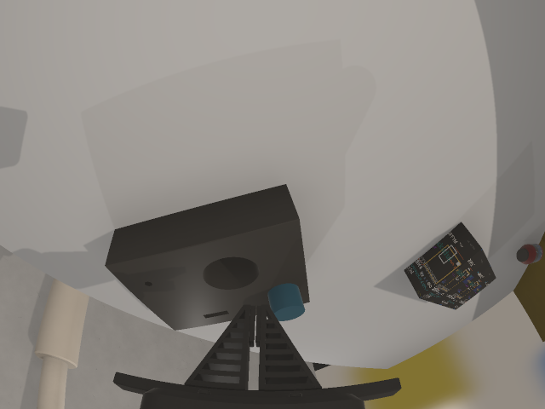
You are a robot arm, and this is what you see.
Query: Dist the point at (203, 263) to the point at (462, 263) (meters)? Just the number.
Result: 0.281
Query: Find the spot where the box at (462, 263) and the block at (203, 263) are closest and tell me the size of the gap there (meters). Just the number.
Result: 0.153
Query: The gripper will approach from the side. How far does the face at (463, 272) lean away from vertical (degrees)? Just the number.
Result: 90
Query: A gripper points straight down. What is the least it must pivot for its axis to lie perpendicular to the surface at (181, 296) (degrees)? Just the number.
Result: 0
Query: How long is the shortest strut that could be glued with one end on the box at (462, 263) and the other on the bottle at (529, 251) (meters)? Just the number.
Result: 0.150
